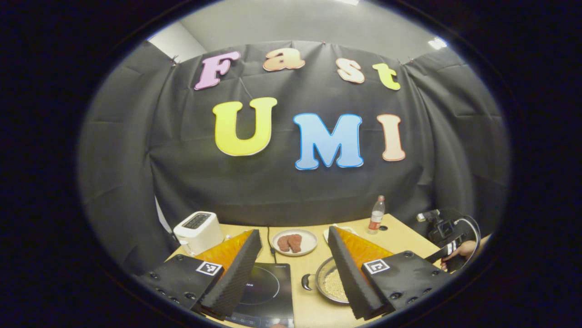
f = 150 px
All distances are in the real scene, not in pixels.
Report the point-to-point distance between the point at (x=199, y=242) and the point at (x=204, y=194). ~0.384 m.
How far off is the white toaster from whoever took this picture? ~0.414 m.
